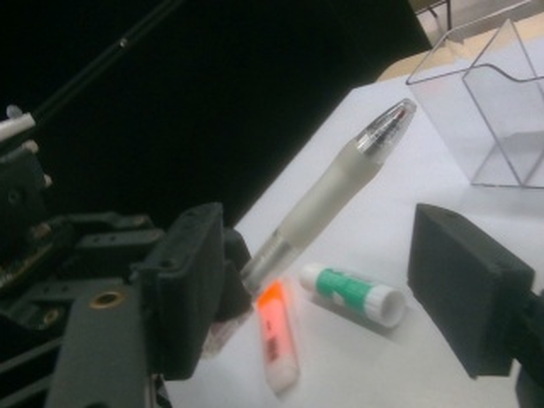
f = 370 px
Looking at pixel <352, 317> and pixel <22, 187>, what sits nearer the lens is pixel <22, 187>.
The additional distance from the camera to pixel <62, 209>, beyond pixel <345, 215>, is 76.5 cm.
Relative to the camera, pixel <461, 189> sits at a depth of 28.9 cm.
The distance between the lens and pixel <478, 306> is 7.2 cm.
